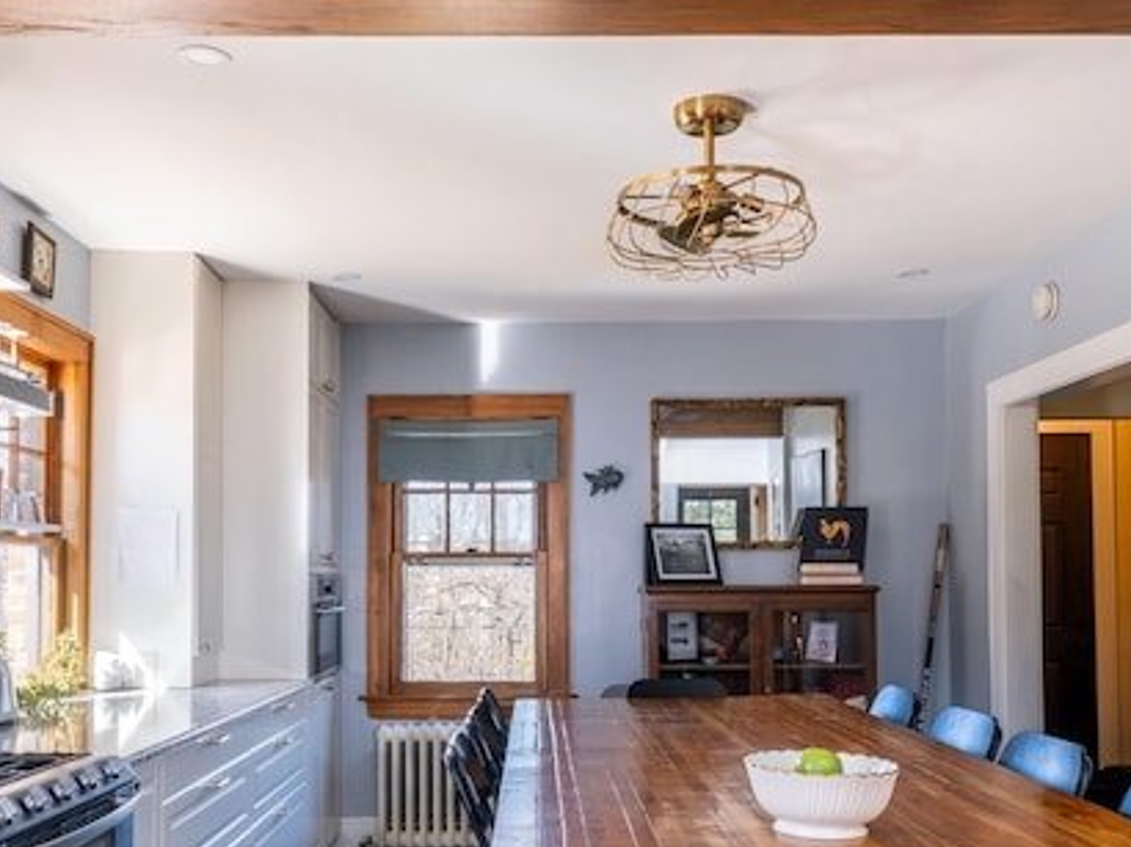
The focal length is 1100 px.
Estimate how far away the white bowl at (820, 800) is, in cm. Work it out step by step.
Edges: (746, 776), (899, 776)
Physical size ~ 25.8 cm
Size in the image = 899 - 746 = 153 px
Depth = focal length * physical size / size in the image = 1100 * 25.8 / 153 = 185.5 cm
